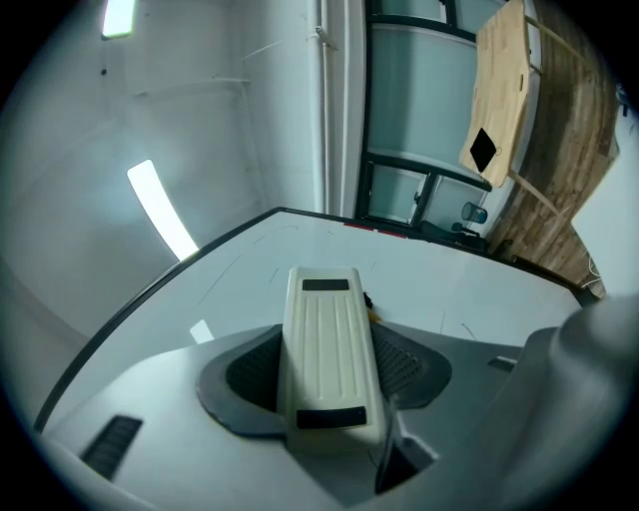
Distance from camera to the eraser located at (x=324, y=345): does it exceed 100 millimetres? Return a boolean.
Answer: False
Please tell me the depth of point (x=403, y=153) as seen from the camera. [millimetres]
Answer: 1471
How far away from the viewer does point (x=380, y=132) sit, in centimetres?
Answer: 141.0
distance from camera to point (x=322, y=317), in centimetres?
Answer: 8.0
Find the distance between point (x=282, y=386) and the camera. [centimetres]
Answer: 5.8
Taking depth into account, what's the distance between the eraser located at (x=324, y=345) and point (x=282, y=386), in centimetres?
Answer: 3.0
